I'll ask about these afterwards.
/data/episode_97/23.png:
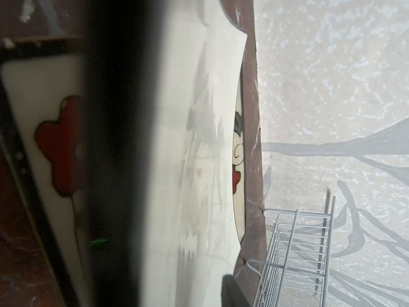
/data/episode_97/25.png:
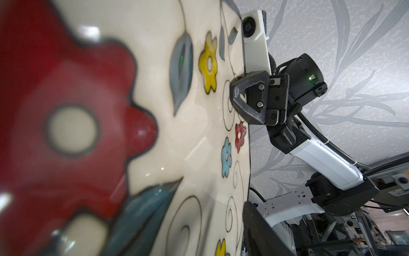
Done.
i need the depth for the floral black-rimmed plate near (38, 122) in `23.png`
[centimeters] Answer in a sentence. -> The floral black-rimmed plate near (38, 122) in `23.png` appears at a camera distance of 8.0 cm.
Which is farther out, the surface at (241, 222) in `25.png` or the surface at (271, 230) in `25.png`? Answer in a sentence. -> Out of the surface at (241, 222) in `25.png` and the surface at (271, 230) in `25.png`, the one further from the camera is the surface at (241, 222) in `25.png`.
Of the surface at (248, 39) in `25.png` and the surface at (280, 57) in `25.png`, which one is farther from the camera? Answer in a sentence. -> Between the surface at (280, 57) in `25.png` and the surface at (248, 39) in `25.png`, the one lying at greater depth is the surface at (280, 57) in `25.png`.
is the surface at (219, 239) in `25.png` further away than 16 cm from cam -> Nope.
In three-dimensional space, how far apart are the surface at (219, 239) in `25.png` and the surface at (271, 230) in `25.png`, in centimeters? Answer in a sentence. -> Going straight from the surface at (219, 239) in `25.png` to the surface at (271, 230) in `25.png` covers 6.3 cm.
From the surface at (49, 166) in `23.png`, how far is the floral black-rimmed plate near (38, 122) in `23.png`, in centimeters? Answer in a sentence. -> A straight line from the surface at (49, 166) in `23.png` to the floral black-rimmed plate near (38, 122) in `23.png` would be 1.6 cm long.
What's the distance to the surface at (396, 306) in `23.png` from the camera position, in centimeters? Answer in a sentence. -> The camera is separated from the surface at (396, 306) in `23.png` by 51.9 cm.
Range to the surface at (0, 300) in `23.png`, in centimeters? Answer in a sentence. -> The scene depth at the surface at (0, 300) in `23.png` is 8.0 cm.
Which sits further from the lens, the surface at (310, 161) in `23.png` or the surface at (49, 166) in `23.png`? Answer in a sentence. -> Checking the surface at (49, 166) in `23.png` against the surface at (310, 161) in `23.png`, the farther from the camera turns out to be the surface at (310, 161) in `23.png`.
